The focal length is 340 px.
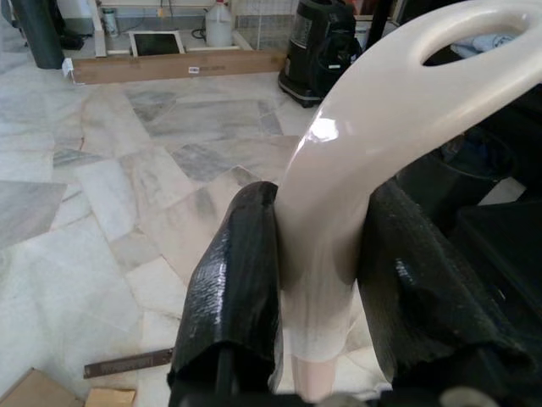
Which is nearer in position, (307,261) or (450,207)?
(307,261)

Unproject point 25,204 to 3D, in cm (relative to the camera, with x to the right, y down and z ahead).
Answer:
(-73.2, 2.0, 101.3)

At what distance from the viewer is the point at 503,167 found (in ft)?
3.170

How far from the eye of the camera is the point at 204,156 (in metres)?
1.257

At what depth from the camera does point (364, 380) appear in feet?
2.489

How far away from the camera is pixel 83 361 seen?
73.4 cm

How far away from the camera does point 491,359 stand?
0.083m

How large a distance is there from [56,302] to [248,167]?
705 mm

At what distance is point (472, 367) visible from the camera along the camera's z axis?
0.390 ft

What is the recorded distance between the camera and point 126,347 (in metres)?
0.764

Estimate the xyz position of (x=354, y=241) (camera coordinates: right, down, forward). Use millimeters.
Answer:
(18, 9, 72)

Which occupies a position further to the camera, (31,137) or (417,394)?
(31,137)

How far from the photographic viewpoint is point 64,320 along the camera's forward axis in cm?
79.5

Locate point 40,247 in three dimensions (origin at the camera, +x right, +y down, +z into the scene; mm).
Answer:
(-624, 132, 916)

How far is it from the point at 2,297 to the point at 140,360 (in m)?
0.384

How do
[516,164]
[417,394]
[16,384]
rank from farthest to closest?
1. [516,164]
2. [16,384]
3. [417,394]

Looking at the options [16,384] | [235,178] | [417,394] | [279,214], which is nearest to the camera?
[279,214]

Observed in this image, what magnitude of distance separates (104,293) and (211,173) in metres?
0.518

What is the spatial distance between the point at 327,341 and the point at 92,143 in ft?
4.398

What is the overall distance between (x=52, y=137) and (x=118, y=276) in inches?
27.03

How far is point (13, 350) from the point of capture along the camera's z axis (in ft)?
2.421

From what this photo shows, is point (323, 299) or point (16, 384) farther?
point (16, 384)

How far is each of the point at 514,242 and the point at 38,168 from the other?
1.394 meters
